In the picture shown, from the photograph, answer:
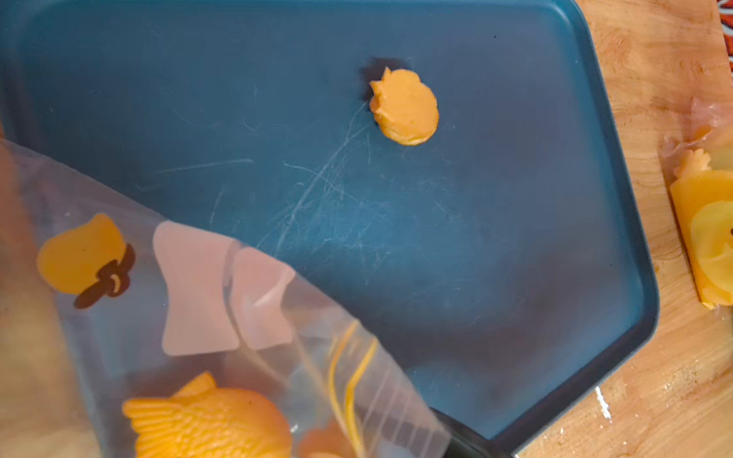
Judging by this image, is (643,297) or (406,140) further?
(643,297)

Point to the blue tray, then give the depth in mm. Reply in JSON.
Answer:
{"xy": [422, 241], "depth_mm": 249}

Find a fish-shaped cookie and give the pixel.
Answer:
[213, 442]

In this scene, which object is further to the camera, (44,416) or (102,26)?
(102,26)

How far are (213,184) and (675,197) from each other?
42.1 cm

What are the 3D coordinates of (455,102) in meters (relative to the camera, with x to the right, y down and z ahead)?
(0.057, -0.075, 0.279)

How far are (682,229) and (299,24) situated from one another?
396mm

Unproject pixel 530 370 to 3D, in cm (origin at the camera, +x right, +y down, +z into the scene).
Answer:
(10.7, 8.6, 27.7)

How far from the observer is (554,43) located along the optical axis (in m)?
0.346

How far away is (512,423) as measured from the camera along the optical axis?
0.864ft

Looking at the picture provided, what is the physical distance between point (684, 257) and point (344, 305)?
371 mm

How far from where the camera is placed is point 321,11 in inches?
9.46

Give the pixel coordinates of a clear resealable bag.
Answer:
(152, 341)

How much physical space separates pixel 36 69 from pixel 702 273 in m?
0.508

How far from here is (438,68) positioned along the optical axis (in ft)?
0.908

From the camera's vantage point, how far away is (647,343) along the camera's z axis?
0.338 m

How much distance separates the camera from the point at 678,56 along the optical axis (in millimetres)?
465

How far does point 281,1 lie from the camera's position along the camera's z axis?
22.9 centimetres

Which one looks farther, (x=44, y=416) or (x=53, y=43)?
(x=53, y=43)

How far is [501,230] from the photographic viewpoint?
28.3 centimetres
